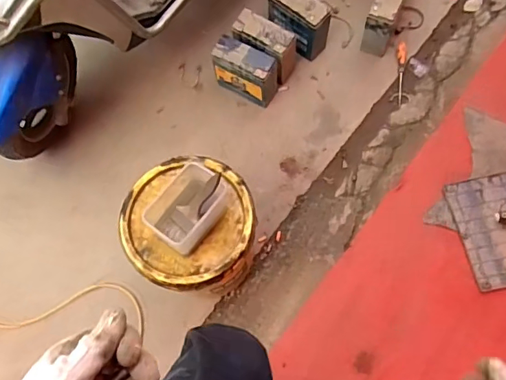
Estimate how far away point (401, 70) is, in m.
1.526
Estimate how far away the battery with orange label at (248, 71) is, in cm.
145.7
